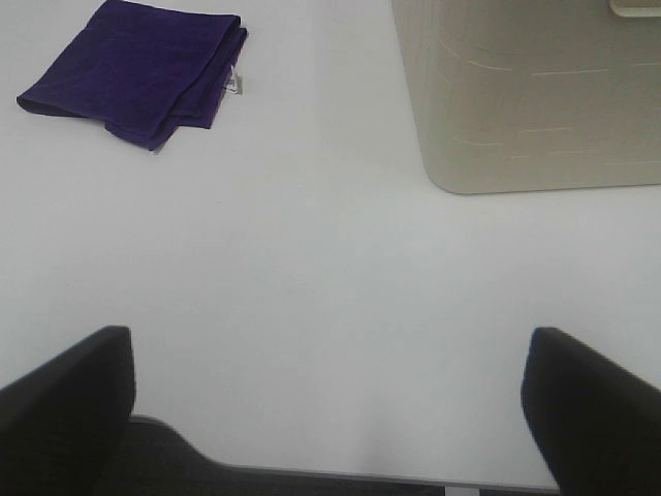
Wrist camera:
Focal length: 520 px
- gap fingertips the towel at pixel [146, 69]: 43 cm
